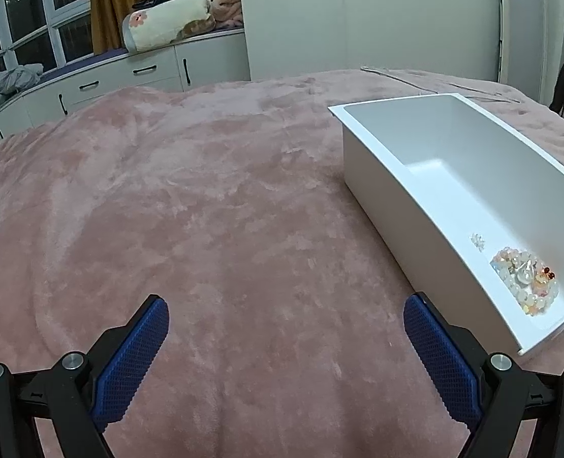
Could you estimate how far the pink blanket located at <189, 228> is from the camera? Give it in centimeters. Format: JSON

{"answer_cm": 30.5}

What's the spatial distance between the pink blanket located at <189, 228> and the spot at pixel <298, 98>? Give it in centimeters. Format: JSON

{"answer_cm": 36.1}

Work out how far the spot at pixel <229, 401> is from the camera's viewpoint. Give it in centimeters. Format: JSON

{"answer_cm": 18.9}

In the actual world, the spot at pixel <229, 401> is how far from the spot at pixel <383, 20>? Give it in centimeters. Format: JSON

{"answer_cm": 132.9}

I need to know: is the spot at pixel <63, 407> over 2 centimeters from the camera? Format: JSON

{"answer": true}

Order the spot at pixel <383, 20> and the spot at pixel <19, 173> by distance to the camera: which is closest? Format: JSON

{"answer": "spot at pixel <19, 173>"}

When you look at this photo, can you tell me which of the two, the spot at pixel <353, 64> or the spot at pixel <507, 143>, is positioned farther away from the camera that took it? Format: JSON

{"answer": "spot at pixel <353, 64>"}

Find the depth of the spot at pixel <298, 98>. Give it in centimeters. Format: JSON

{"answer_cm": 54.4}

